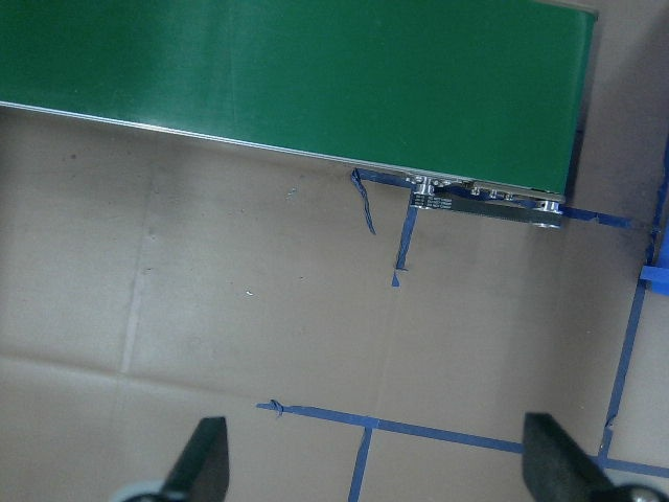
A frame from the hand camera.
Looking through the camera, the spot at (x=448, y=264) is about 47.8 centimeters away.
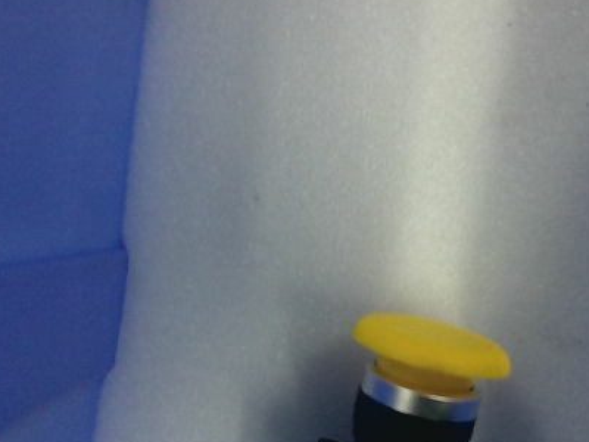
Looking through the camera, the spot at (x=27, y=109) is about 12.8 centimeters away.
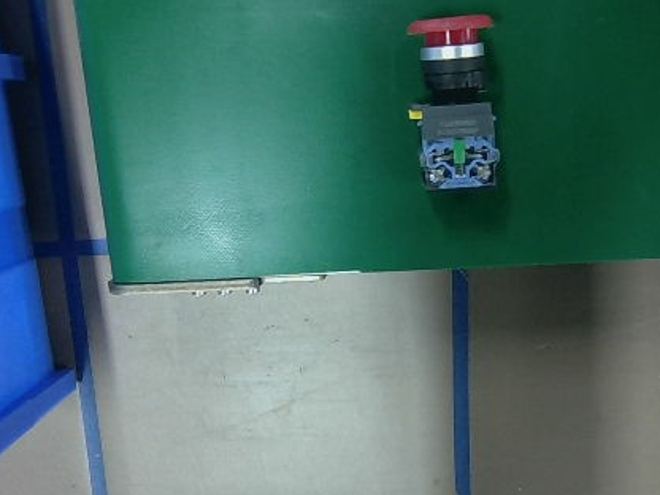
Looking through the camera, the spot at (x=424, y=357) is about 45.8 centimeters away.
